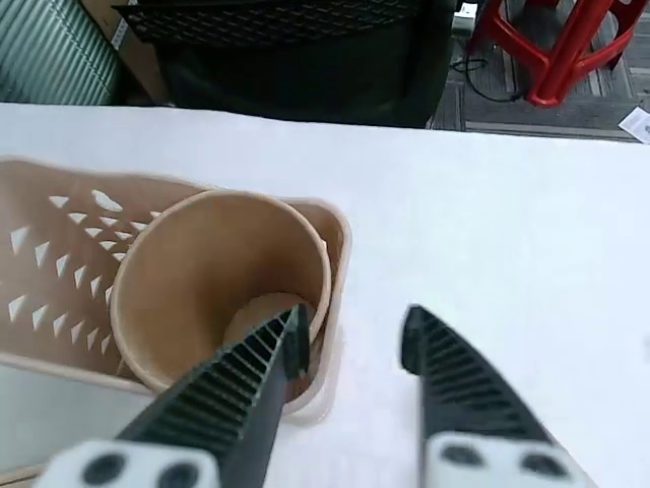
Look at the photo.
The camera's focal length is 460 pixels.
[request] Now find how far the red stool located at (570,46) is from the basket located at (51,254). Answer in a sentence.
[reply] A string stretched from the basket located at (51,254) to the red stool located at (570,46) would measure 114.7 centimetres.
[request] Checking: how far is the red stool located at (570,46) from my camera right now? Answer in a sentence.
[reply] In camera coordinates, the red stool located at (570,46) has a depth of 103.6 centimetres.
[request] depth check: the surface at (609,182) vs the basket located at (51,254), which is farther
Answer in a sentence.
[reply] Comparing the basket located at (51,254) and the surface at (609,182), the more distant object is the surface at (609,182).
